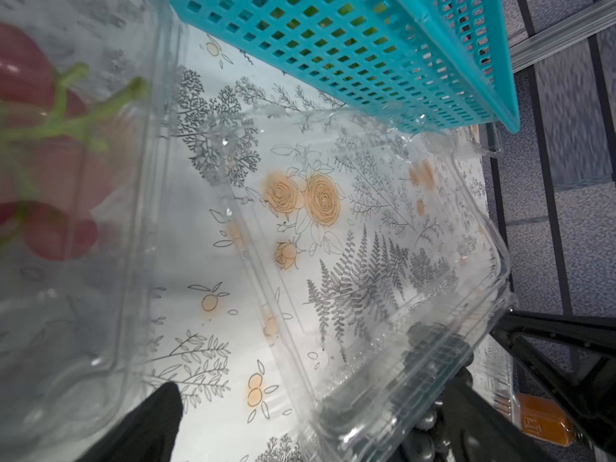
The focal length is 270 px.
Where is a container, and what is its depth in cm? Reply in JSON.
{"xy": [359, 225], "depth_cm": 24.5}
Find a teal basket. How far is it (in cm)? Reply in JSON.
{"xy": [410, 59], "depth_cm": 17.2}
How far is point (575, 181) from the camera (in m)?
0.509
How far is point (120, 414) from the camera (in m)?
0.113
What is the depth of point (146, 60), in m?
0.137
